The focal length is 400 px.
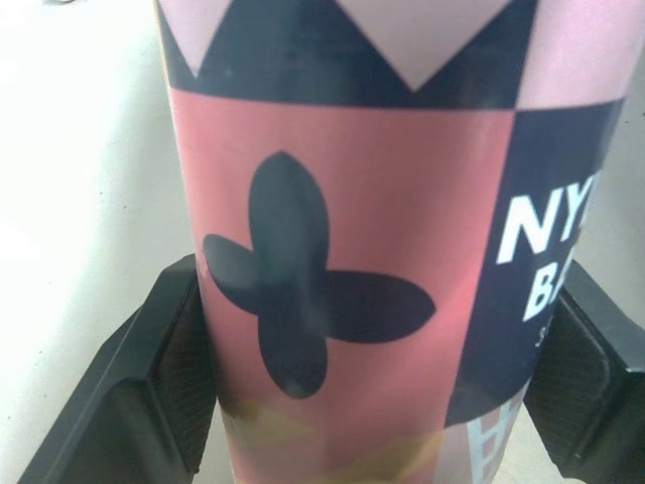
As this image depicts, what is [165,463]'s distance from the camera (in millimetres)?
61

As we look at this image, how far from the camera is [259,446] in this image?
0.066 meters

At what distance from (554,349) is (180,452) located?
6.4 cm

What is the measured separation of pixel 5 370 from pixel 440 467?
0.149 m

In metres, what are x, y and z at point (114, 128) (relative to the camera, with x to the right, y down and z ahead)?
(-0.104, -0.055, 0.195)

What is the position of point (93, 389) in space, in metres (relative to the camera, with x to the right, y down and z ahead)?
(-0.032, 0.021, 0.055)

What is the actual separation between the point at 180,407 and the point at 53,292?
120mm

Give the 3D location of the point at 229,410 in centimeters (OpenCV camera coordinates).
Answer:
(-1.7, 3.0, 6.9)

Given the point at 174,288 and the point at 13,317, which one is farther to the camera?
the point at 13,317

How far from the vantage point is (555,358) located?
0.213ft

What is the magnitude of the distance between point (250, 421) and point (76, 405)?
26mm

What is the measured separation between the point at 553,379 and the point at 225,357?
5.5 cm

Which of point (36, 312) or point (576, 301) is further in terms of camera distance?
point (36, 312)

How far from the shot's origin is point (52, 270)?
156mm

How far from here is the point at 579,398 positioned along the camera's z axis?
61mm

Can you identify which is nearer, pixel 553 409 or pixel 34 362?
pixel 553 409

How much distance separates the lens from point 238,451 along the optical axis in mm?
72

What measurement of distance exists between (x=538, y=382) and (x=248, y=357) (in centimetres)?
5.1

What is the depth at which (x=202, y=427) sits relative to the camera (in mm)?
70

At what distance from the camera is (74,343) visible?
138mm

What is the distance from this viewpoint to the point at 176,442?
0.062 m
